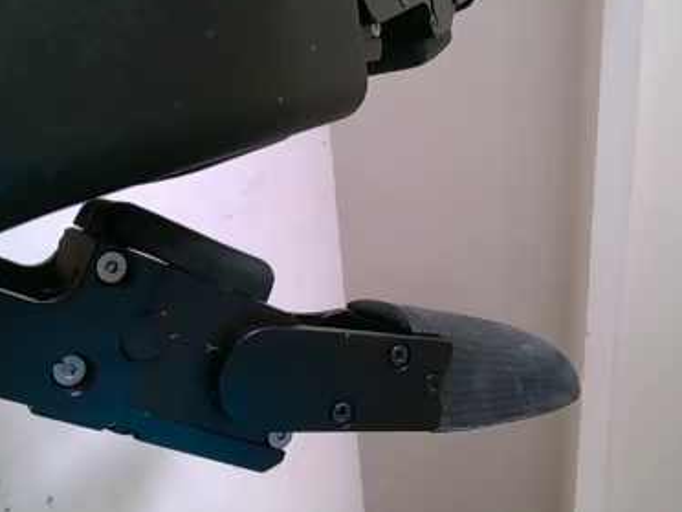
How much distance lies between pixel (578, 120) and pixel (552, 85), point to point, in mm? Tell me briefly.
I'd say 29 mm.

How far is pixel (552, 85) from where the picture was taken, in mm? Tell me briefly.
Approximately 484 mm.

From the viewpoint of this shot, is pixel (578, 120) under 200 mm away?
no

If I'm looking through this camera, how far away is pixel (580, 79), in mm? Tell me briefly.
That's 479 mm.

